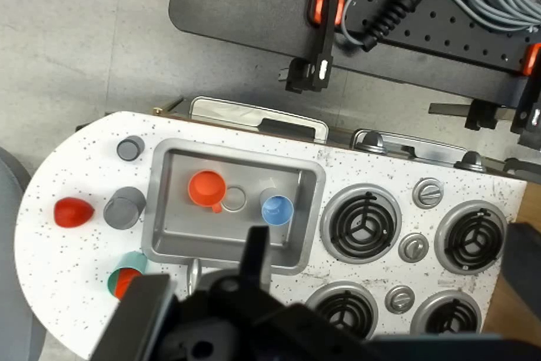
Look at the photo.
Operator: How wide is the orange-red plastic cup at x=206, y=186, for grasping purposes in m? Round it.
Robot: 0.06 metres
Operator: So how far away from us is the grey rectangular sink basin at x=188, y=233 in this picture in m? Round it.
Robot: 0.69 metres
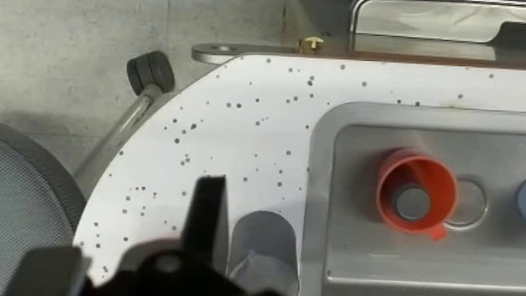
Operator: How wide is the orange cup at x=413, y=169, for grasping purposes in m? Round it.
Robot: 0.06 metres
Operator: So how far away from us is the orange cup at x=413, y=169 in this picture in m? Round it.
Robot: 0.45 metres
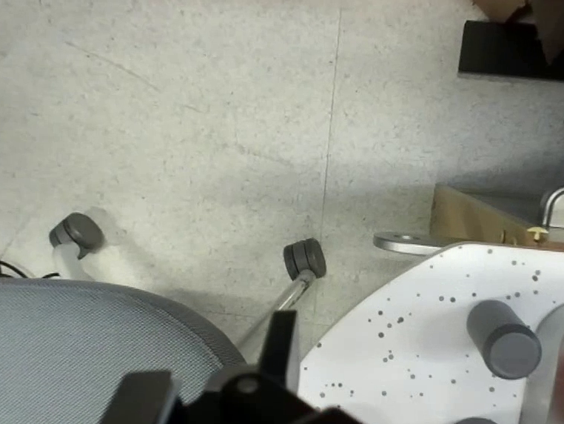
Operator: So how far away from us is the larger grey cylinder at x=505, y=339 in this picture in m? Round it.
Robot: 0.25 metres
